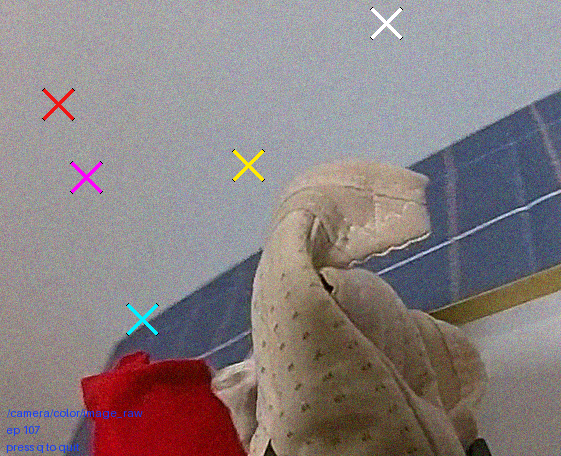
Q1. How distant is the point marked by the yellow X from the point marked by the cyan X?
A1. about 279 mm

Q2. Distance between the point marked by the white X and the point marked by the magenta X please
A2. about 333 mm

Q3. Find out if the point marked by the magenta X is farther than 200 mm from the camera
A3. yes

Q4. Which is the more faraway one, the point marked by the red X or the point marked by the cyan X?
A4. the point marked by the cyan X

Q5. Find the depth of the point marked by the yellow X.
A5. about 474 mm

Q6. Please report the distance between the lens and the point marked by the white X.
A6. about 367 mm

